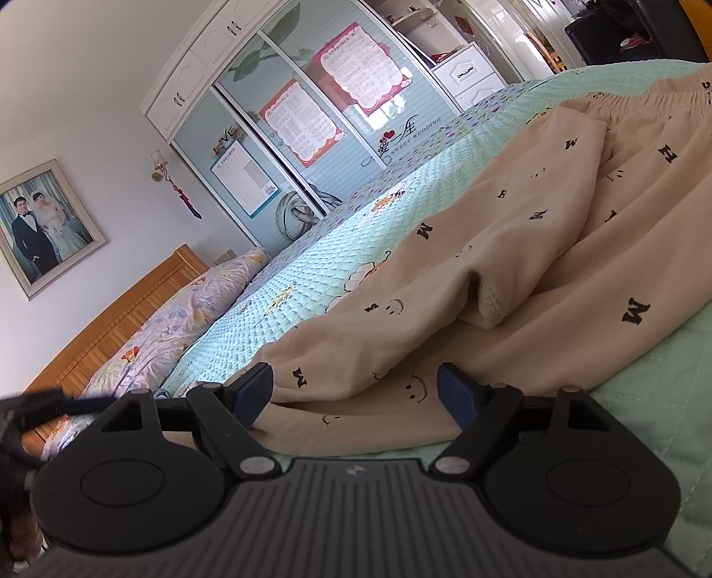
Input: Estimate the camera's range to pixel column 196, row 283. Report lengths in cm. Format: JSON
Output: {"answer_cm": 165}
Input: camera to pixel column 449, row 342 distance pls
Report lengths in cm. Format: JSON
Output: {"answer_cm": 14}
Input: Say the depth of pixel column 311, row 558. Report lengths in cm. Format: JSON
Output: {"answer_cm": 4}
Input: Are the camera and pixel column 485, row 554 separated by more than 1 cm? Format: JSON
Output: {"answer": true}
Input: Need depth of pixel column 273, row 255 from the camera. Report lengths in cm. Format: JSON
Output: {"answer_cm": 289}
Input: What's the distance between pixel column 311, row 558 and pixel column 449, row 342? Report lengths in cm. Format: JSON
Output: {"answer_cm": 11}
